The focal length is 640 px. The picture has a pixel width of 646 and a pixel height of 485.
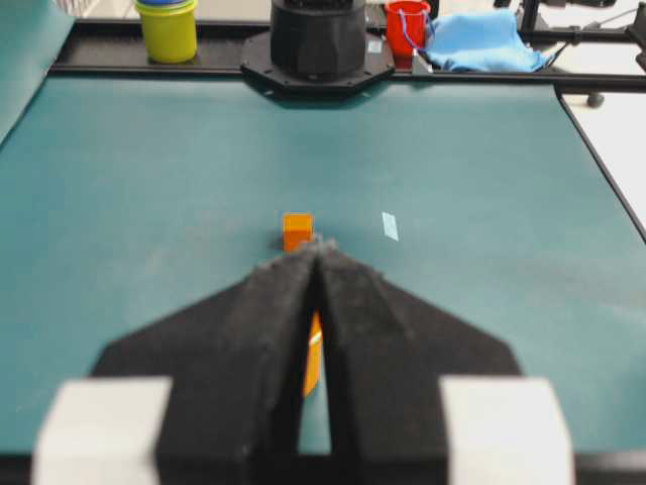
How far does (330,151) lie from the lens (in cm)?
75.5

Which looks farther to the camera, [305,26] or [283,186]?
[305,26]

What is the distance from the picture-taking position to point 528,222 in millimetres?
638

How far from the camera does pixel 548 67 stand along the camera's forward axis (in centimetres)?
102.4

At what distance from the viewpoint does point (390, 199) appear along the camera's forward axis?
0.67 meters

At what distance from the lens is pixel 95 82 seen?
0.91 meters

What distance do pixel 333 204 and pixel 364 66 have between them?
13.74 inches

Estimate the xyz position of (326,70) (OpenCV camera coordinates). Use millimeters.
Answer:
(21, -231, 885)

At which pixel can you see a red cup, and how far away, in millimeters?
[407, 25], 1030 millimeters

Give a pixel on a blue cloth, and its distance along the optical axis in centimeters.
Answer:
(486, 40), 101.4 centimeters

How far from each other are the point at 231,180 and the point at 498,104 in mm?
412

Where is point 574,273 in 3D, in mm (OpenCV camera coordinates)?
(235, 31, 572)

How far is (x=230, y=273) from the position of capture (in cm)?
55.7

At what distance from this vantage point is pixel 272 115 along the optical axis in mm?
835

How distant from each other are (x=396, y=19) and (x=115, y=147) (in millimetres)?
530

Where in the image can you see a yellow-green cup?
(169, 27)

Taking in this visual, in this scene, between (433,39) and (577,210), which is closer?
(577,210)

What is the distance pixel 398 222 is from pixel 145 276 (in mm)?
245

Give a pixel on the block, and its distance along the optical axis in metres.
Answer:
(297, 230), 0.573 metres

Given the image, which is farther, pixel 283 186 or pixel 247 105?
pixel 247 105

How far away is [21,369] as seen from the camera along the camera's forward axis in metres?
0.46
